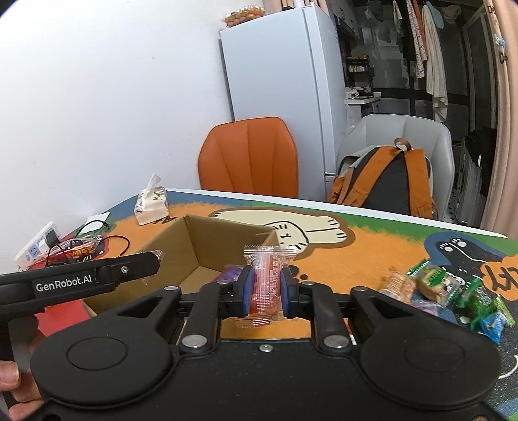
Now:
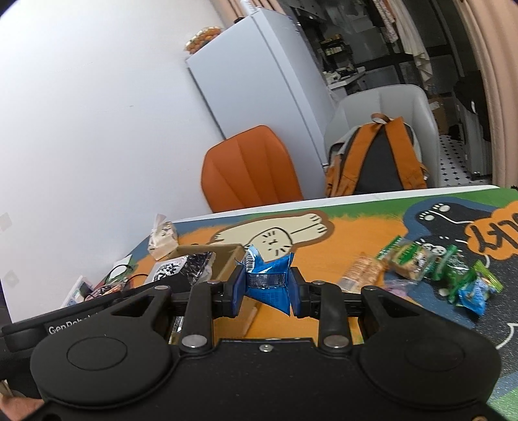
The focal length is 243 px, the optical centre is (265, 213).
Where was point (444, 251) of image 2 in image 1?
[463, 282]
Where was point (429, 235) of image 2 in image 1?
[449, 265]
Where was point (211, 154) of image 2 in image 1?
[216, 131]
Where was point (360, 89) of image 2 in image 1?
[374, 112]
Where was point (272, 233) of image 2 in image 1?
[284, 227]
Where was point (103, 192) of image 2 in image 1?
[98, 137]
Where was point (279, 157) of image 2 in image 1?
[287, 153]
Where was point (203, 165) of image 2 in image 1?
[205, 140]
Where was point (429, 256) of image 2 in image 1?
[454, 284]
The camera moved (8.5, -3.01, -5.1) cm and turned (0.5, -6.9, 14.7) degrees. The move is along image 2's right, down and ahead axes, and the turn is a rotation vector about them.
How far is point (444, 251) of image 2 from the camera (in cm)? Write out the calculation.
Match in image 1: (463, 282)
Lens distortion: too large to triangulate
Depth by eye ~ 26.9 cm
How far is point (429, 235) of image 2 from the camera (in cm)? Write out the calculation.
Match in image 1: (449, 265)
Lens distortion: too large to triangulate
Depth by eye ~ 30.6 cm
